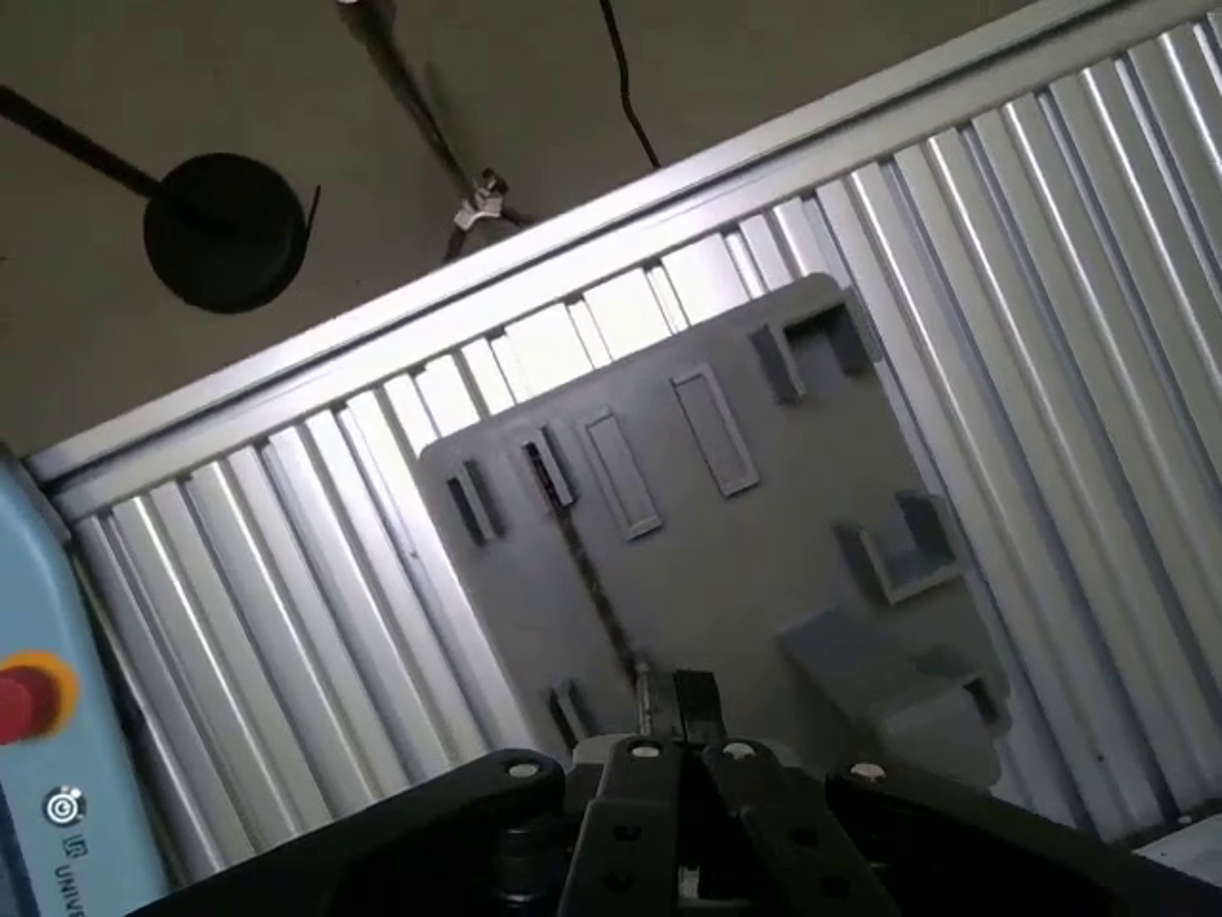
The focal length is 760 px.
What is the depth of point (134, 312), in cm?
113.4
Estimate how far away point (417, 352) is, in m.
0.345
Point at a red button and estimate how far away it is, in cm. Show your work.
Pixel: (27, 688)
Endpoints: (30, 667), (30, 738)
Span in pixels = 738 − 667 = 71 px
True span ≈ 2.8 cm
Distance = focal length × true span ÷ span in pixels = 760 × 2.8 ÷ 71 = 30.0 cm
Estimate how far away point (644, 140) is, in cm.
112.6
